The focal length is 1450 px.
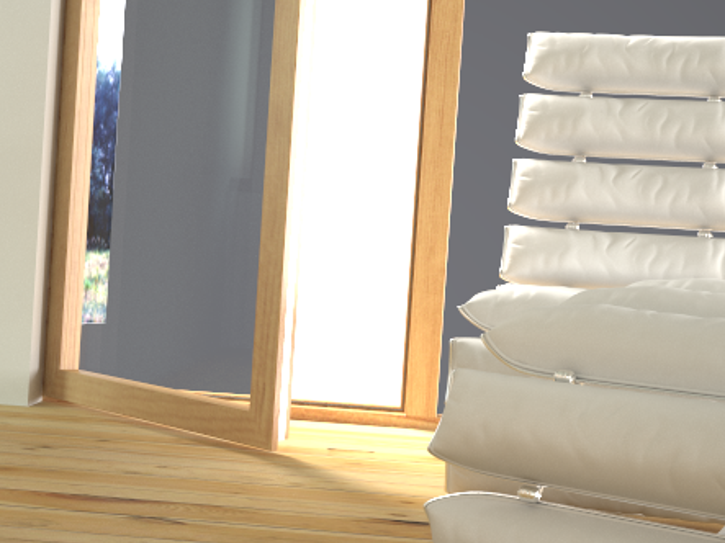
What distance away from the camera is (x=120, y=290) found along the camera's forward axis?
3.47 meters

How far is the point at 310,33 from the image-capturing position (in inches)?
119

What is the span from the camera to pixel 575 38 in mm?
3289

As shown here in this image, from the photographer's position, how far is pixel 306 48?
3026 mm

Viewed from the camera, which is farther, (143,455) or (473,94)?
(473,94)

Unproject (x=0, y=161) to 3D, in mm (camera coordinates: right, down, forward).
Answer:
(-895, -273, 3573)

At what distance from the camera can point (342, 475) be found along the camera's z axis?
2849mm

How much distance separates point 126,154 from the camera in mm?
3468

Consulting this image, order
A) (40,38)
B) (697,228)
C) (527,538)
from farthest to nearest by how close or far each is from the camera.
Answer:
(40,38)
(697,228)
(527,538)

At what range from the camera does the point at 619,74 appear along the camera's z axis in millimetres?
3255

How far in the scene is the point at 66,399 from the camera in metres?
3.61

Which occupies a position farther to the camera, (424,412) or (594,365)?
(424,412)

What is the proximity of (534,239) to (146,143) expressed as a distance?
949mm

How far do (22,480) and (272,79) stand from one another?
1004 millimetres

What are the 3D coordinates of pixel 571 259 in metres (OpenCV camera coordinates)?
(0.45, -0.03, 3.10)

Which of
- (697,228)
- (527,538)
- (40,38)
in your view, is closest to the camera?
(527,538)

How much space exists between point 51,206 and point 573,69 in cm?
136

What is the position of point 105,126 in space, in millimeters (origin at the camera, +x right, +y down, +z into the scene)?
(-630, -355, 3544)

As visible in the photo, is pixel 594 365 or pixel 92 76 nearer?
pixel 594 365

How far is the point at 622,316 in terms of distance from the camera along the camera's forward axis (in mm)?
1872

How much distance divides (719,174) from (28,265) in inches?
65.5

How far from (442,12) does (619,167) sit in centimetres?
73

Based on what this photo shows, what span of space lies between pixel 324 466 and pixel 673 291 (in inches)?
43.9
